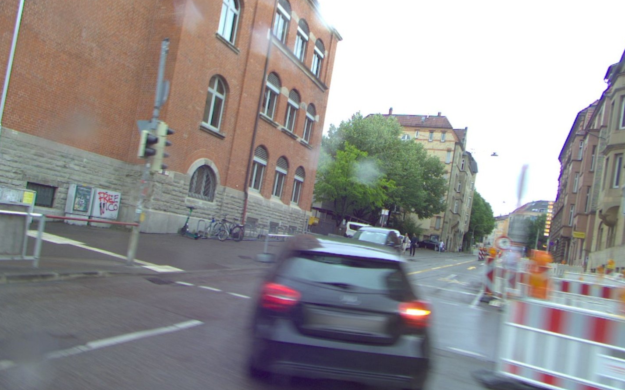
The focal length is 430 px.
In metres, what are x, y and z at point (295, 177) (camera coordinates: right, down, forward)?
(-1.16, -1.08, 28.86)

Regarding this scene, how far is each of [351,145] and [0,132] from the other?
3645cm

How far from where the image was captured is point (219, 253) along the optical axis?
14.9 metres

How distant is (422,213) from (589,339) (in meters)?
50.8

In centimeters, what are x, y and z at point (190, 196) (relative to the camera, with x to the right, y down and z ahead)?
(-570, 7, 1998)

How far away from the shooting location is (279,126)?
25906 mm

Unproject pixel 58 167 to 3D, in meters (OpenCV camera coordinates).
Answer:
(-9.26, -0.98, 15.31)

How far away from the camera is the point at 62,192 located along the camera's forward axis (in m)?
15.5

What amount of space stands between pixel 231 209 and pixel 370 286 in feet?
62.0

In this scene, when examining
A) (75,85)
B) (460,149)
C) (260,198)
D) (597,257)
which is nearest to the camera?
(75,85)

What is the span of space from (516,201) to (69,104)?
51.2 feet

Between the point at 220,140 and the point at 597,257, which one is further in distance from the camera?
the point at 597,257

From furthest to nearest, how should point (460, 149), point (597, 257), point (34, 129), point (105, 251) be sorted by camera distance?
point (460, 149), point (597, 257), point (34, 129), point (105, 251)

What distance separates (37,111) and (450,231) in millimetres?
63949

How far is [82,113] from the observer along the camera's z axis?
52.7ft

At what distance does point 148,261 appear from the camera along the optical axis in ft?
35.2

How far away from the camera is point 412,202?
48.0m

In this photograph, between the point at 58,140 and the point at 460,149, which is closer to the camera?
the point at 58,140

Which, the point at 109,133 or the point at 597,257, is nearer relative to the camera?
the point at 109,133

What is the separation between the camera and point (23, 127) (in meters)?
14.1

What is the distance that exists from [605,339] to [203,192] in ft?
59.6

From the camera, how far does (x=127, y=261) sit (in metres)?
9.47

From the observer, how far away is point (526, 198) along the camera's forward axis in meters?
5.20
